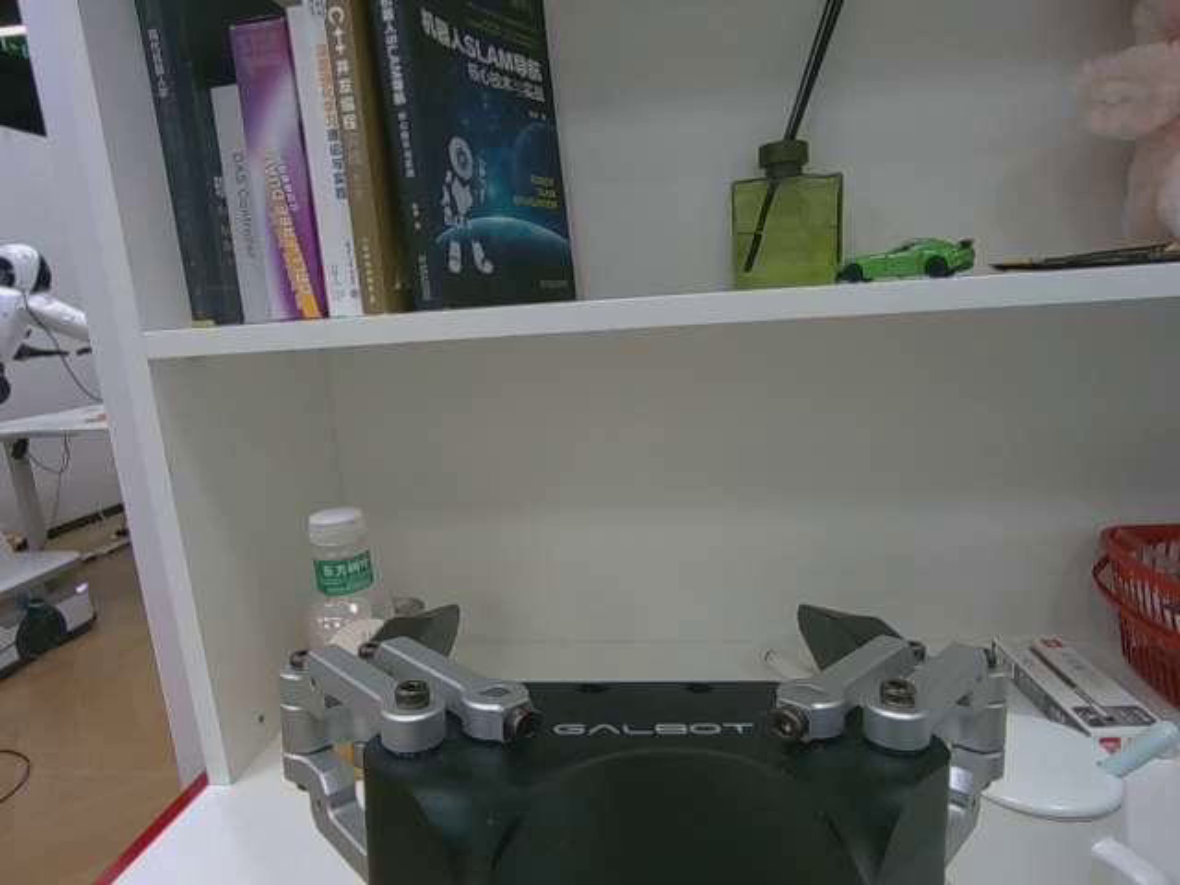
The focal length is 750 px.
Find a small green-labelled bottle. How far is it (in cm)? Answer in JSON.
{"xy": [788, 211], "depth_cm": 61.7}
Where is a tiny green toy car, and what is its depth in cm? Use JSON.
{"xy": [932, 257], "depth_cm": 44.4}
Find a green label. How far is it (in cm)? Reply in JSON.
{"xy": [338, 576], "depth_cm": 53.7}
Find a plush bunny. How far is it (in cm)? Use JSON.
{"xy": [1129, 87], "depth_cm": 50.7}
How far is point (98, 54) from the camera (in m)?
0.462
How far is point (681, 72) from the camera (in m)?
0.629
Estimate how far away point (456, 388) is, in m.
0.721
